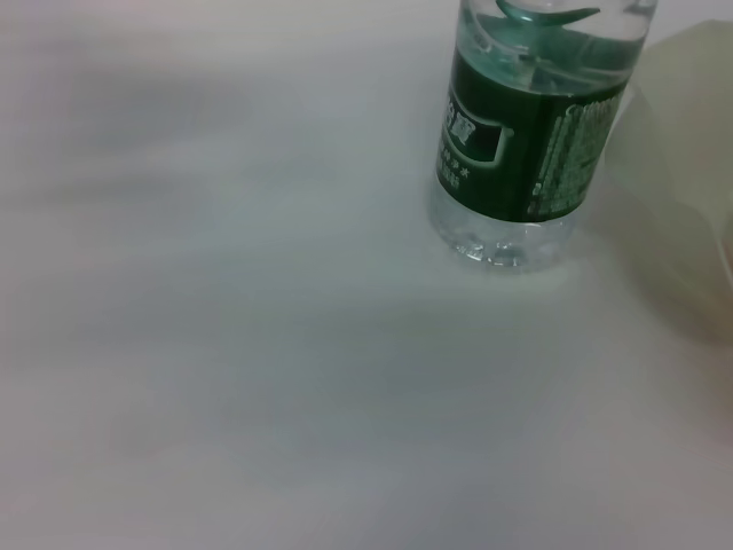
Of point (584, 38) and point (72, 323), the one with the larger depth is point (72, 323).
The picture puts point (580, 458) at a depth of 8.7 inches.
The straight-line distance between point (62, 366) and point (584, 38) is 7.7 inches.
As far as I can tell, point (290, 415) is 8.8 inches from the camera.
